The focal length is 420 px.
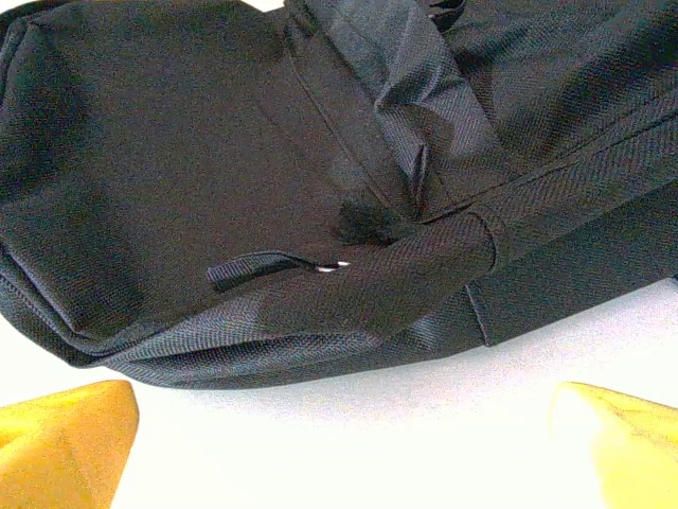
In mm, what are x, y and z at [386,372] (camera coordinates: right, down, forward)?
(20, 47, 166)

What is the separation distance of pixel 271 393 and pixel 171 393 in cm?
4.4

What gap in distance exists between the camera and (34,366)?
0.632 ft

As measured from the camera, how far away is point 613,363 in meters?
0.16

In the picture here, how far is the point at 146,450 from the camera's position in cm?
16.0

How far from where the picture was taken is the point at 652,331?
0.530 feet

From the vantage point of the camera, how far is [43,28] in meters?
0.23

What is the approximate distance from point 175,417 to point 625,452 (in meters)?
0.15

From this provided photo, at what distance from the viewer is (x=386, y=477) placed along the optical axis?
0.14 metres

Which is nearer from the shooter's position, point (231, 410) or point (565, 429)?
point (565, 429)

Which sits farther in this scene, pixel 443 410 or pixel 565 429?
pixel 443 410

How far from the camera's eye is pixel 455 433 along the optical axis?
14.8cm

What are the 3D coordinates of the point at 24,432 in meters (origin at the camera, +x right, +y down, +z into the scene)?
(-0.053, 0.030, 0.070)

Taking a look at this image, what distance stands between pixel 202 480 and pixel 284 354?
0.06 metres

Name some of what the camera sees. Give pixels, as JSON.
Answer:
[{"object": "bag", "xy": [265, 159]}]

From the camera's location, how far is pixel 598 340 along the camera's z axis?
0.533 ft

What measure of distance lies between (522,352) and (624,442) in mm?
96
